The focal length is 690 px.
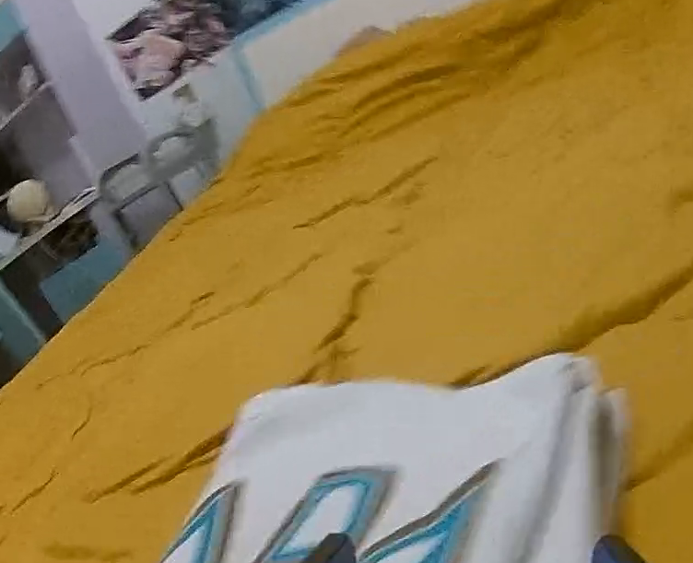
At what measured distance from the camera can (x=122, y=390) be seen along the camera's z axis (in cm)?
74.0

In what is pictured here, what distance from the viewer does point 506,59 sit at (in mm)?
1470

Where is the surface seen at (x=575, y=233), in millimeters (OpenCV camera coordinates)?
(168, -38, 496)

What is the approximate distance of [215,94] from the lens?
228.1cm

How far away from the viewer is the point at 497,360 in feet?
1.24

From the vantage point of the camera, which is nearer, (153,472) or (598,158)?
(153,472)

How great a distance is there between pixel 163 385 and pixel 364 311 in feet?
0.78

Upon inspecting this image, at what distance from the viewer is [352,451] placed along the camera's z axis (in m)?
0.35

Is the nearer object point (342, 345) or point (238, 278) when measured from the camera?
point (342, 345)

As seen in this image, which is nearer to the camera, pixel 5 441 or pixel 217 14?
pixel 5 441

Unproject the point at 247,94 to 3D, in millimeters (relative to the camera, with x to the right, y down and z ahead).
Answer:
(-342, -621, 2239)

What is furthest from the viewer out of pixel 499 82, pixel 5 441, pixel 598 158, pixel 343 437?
pixel 499 82

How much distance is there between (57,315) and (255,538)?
2241 millimetres

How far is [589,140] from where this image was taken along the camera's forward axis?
0.71 metres

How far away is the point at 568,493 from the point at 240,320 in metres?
0.55

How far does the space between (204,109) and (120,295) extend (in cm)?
124.0

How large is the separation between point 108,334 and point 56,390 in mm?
159

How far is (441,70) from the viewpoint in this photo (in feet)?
5.04

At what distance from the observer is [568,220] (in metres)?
0.52

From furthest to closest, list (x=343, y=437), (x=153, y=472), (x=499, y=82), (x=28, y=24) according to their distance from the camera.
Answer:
1. (x=28, y=24)
2. (x=499, y=82)
3. (x=153, y=472)
4. (x=343, y=437)

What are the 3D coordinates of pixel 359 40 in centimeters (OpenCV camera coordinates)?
(1.6, -71.9, 198.4)

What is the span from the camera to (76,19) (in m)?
2.31

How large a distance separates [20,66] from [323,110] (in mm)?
1315
